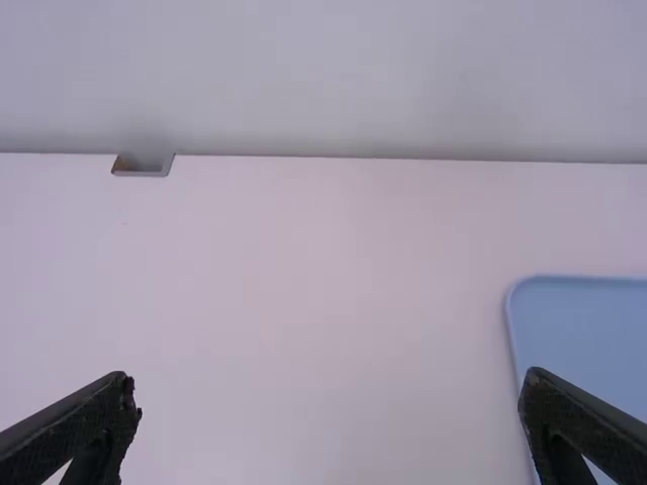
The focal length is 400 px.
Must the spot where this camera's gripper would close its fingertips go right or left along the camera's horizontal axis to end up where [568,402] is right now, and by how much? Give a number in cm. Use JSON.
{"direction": "right", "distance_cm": 4.6}

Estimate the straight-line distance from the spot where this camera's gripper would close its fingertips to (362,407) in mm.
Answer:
218

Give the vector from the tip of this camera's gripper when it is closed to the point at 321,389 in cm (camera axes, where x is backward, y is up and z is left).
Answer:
(-20.7, -7.4, 0.3)

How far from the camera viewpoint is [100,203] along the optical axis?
1.331ft

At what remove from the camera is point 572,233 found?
0.368 m

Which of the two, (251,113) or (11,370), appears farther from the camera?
(251,113)

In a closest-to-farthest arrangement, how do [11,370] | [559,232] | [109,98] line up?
1. [11,370]
2. [559,232]
3. [109,98]

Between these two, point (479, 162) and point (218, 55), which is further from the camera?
point (479, 162)

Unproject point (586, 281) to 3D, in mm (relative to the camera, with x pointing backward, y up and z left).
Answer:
(-338, -29, -225)

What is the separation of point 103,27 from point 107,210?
0.167 meters

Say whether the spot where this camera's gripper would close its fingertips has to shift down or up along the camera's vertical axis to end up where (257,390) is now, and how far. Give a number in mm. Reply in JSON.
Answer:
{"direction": "down", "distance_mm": 75}

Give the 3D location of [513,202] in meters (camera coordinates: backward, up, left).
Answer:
(-0.390, 0.044, -0.186)

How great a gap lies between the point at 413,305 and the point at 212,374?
0.567 feet

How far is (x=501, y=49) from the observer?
33.6 cm

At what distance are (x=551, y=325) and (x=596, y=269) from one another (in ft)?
0.252

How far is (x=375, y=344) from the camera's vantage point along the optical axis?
0.319 metres

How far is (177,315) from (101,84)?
24.7 cm

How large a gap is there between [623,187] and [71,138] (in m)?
0.601

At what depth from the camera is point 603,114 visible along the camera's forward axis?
385 millimetres

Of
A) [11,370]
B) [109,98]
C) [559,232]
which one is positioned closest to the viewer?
[11,370]

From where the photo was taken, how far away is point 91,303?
346mm

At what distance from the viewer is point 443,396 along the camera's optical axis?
0.296 metres

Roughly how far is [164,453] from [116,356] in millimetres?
89

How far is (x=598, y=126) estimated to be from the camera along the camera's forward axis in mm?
397

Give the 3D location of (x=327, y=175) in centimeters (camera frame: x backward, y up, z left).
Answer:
(-41.6, 7.5, -0.2)

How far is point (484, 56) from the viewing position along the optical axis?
343 mm

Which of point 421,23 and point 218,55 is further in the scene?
point 218,55
